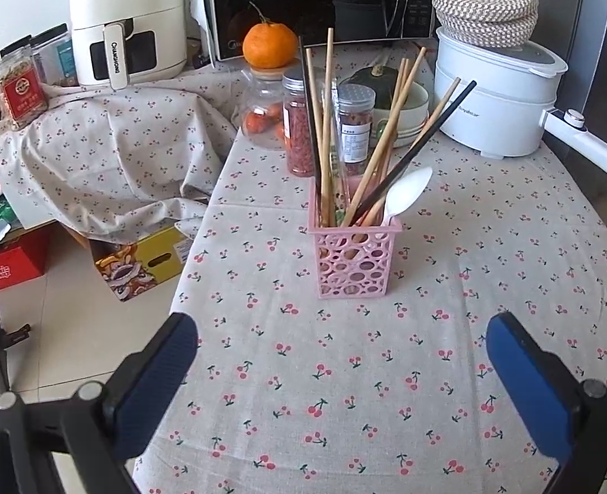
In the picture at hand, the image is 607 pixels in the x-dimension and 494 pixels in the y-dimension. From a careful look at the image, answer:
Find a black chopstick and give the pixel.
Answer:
(424,139)

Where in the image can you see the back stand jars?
(300, 130)

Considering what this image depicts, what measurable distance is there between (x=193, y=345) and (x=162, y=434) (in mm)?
215

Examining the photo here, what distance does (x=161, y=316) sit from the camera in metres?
0.705

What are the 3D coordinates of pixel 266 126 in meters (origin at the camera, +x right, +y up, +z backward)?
(-0.062, 0.191, -0.527)

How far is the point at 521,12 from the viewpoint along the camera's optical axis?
1.043ft

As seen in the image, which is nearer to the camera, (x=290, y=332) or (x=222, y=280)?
(x=290, y=332)

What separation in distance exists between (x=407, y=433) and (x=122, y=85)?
2.045 feet

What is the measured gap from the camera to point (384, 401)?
27.1cm

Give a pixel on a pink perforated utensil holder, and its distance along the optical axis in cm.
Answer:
[354, 261], 30.5 cm

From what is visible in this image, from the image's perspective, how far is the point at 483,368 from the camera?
0.278 m

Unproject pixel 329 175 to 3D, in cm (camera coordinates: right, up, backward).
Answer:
(2.4, 6.6, -31.6)

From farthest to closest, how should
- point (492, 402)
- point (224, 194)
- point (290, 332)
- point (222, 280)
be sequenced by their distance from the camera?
point (224, 194) → point (222, 280) → point (290, 332) → point (492, 402)

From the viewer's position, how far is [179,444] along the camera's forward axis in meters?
0.248

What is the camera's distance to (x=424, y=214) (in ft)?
1.388

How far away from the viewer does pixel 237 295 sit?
1.174 ft

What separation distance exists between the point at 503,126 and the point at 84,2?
2.457 ft

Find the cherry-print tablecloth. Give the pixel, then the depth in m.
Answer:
(356,406), 0.271 m

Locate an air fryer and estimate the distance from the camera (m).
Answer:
(128, 15), 0.443 m

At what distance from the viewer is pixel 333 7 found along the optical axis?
20.43 inches

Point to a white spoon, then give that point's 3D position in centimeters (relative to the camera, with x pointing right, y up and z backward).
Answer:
(407, 195), at (8.3, 4.1, -26.6)

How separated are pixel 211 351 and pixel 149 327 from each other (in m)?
0.454

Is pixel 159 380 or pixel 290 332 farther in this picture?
pixel 290 332
